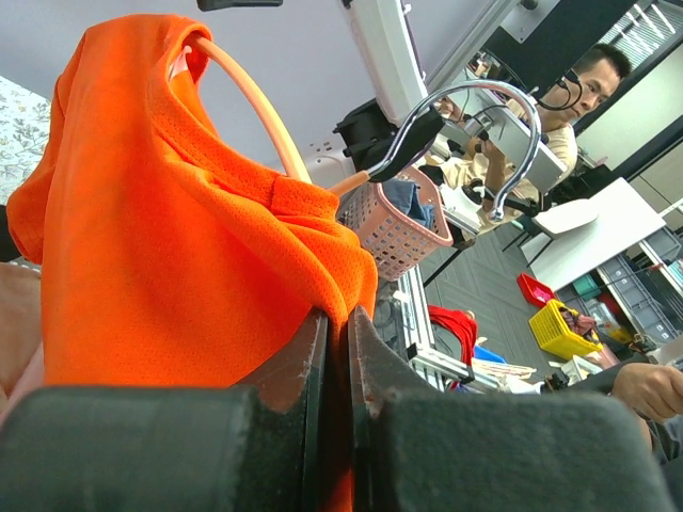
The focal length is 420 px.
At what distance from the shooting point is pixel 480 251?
3.041m

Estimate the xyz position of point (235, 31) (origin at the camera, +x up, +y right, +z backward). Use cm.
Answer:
(39.2, -18.5, -69.9)

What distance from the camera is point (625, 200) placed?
2.877 metres

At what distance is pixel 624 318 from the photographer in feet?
9.113

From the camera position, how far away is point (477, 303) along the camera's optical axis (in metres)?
2.478

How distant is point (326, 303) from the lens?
0.132 m

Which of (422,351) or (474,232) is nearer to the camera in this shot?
(422,351)

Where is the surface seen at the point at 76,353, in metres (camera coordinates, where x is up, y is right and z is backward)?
(-0.034, -0.099, -0.152)

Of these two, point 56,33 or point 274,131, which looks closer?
point 274,131

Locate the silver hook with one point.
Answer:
(507, 86)

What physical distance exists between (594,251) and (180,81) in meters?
3.334

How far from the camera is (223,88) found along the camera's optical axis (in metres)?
0.770

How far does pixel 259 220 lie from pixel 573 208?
3.439 meters

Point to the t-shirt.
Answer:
(161, 245)

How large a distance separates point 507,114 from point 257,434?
887mm

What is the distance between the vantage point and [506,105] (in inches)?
32.03

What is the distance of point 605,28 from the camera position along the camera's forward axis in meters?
0.626

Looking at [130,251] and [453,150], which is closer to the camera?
[130,251]

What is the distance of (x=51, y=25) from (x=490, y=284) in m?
2.593
